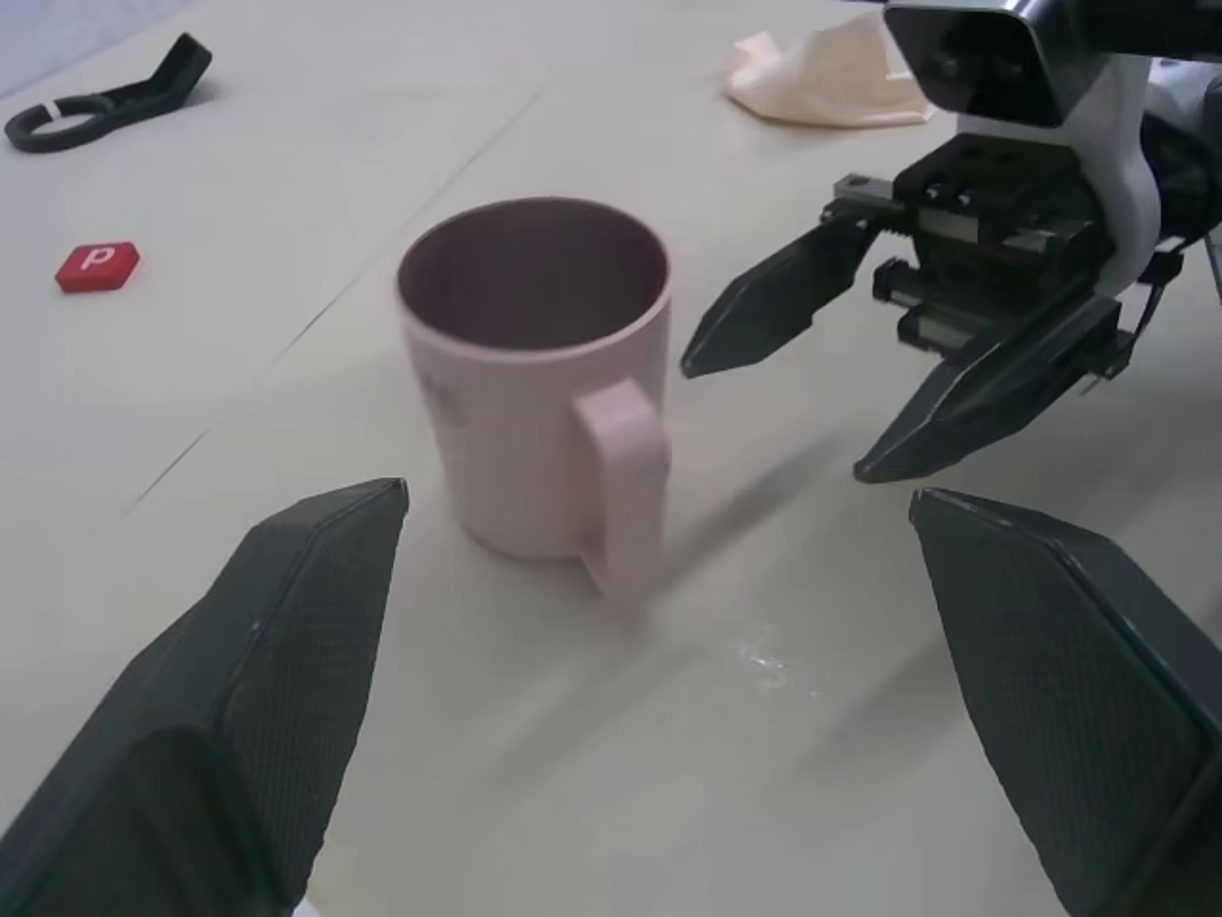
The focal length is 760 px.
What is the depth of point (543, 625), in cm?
24.7
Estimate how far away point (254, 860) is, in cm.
6.2
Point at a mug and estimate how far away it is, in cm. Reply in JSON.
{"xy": [548, 411], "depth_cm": 20.9}
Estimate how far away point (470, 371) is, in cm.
20.3
